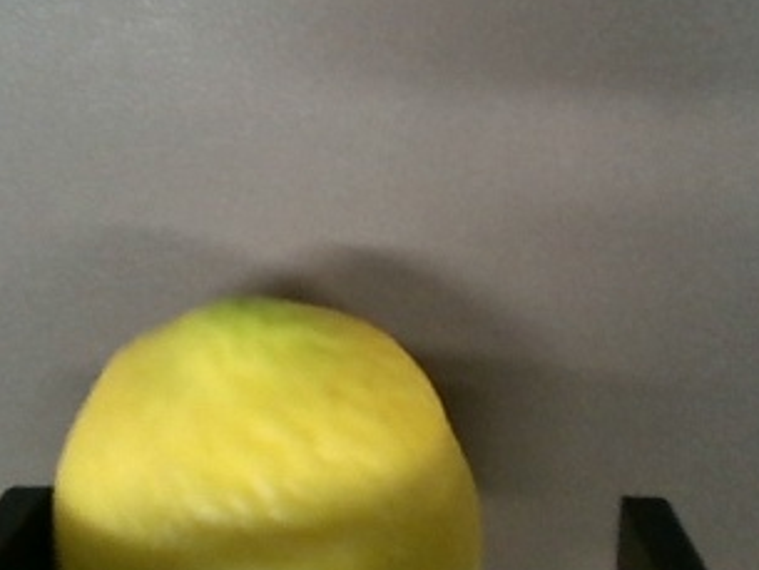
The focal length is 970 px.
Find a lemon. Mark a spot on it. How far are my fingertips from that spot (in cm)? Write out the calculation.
Where the fingertips would meet: pixel (340, 544), depth ≈ 16.4 cm
Lemon: pixel (270, 516), depth ≈ 12.1 cm
Ahead = object depth - fingertip depth = 12.1 - 16.4 = -4.3 cm
Right of the fingertips ≈ -0.6 cm
Down from the fingertips ≈ -2.0 cm
Total distance = sqrt(ahead^2 + right^2 + down^2) = sqrt((-4.3)^2 + (-0.6)^2 + (-2.0)^2) = 4.8 cm
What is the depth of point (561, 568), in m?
0.179
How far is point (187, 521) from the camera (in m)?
0.122
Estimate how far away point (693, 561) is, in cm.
12.9
